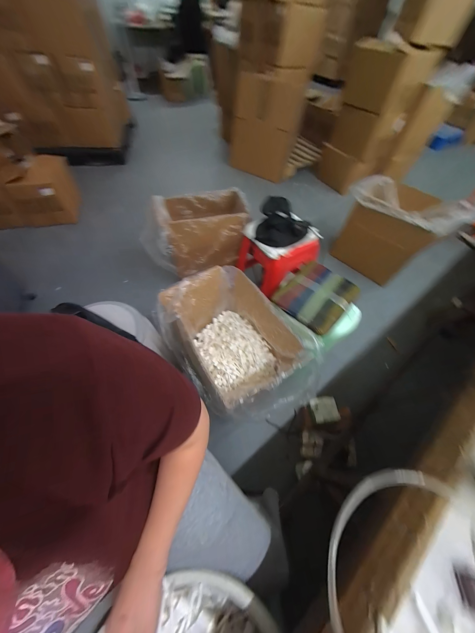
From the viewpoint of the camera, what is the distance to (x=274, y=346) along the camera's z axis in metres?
0.85

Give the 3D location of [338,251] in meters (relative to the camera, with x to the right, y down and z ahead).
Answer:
(0.844, -0.538, 1.750)

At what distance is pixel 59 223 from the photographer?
169.6 centimetres

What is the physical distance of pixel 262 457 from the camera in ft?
3.08

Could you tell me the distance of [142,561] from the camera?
12.16 inches

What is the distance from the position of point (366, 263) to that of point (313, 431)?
1352 millimetres

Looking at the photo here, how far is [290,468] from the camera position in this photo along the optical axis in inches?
34.70

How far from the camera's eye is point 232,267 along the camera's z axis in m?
0.91

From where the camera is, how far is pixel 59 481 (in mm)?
128

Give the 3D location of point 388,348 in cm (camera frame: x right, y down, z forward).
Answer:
(92.5, 19.4, 128.7)

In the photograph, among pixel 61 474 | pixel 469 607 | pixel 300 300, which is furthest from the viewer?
pixel 300 300

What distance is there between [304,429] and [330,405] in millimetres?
162

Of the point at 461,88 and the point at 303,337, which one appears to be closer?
the point at 303,337

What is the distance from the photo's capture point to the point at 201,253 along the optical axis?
1.21 m

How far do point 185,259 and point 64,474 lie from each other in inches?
46.78

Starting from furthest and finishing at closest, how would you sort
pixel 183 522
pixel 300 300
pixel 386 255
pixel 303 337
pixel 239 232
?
pixel 386 255 > pixel 239 232 > pixel 300 300 > pixel 303 337 > pixel 183 522

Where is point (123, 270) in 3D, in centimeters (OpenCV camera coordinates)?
(-103.2, -41.6, 190.8)

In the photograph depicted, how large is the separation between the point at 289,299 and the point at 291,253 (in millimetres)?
261

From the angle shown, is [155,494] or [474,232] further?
[474,232]

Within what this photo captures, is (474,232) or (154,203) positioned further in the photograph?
(474,232)

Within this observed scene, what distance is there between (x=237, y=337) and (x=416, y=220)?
1154mm

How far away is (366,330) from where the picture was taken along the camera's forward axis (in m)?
1.26

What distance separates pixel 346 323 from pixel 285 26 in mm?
2553
